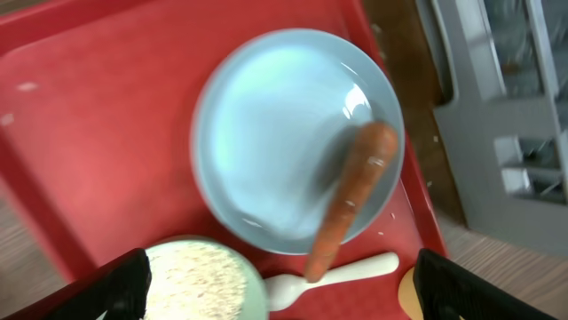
The remaining forward travel before the fingers are even with the red tray at (109, 61) is 14 centimeters.
The left/right displacement of the red tray at (109, 61) relative to the tool tip is 13 centimeters left.
In the wrist camera frame, the gripper points at the plate at (298, 88) by going up.
Measured along the approach axis, the fingertips are short of the plate at (298, 88) by 18 centimeters.
In the wrist view, the vertical jog that puts the tool tip in line with the red tray at (109, 61) is 5 centimeters up.
To reach the plate at (298, 88), the hand has to go right.
